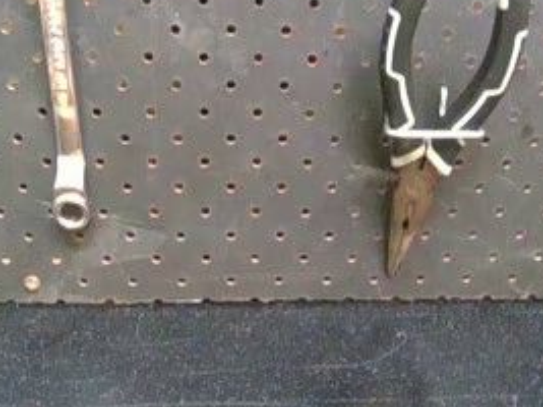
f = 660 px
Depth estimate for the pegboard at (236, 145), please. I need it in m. 0.329 m
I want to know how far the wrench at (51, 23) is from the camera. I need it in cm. 29.5 cm
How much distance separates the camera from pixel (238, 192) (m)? 0.338 m
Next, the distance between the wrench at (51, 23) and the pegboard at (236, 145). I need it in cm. 10.3 cm
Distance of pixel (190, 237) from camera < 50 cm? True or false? true
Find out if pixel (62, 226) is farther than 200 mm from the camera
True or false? true
